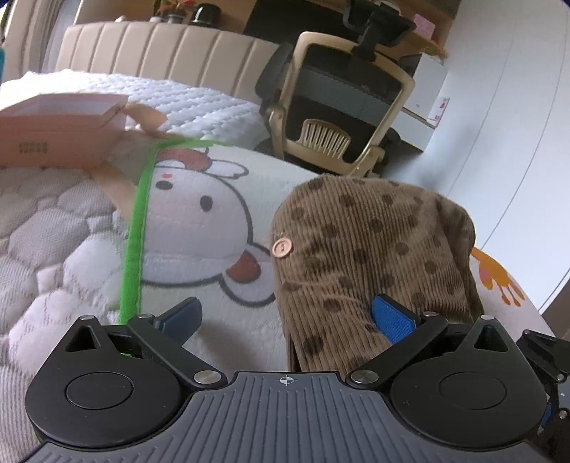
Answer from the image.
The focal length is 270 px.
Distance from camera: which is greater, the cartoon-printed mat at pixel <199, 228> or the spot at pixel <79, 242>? the cartoon-printed mat at pixel <199, 228>
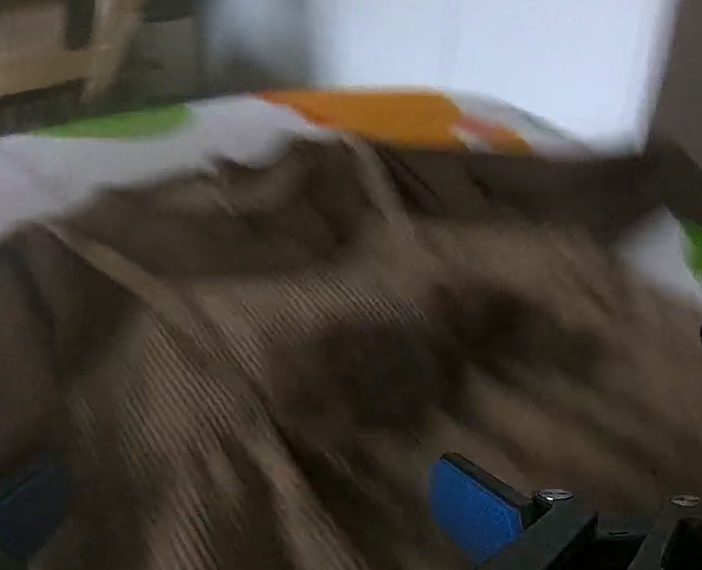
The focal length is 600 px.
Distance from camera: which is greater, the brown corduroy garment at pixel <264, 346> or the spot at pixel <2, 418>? the brown corduroy garment at pixel <264, 346>
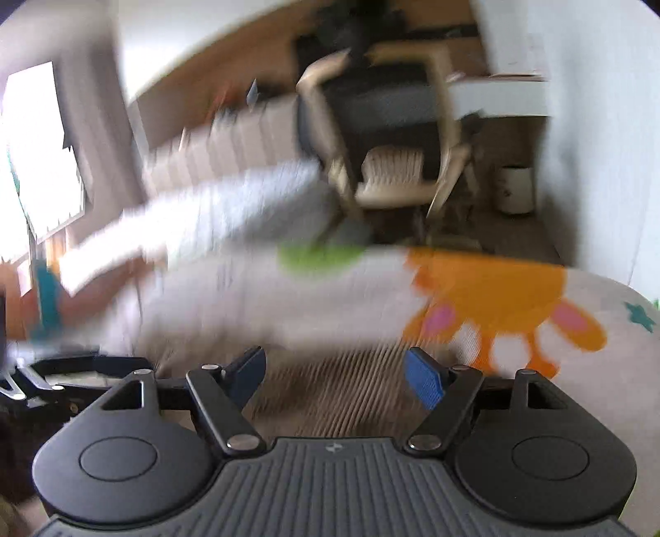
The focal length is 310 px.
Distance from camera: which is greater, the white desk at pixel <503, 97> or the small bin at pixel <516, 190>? the small bin
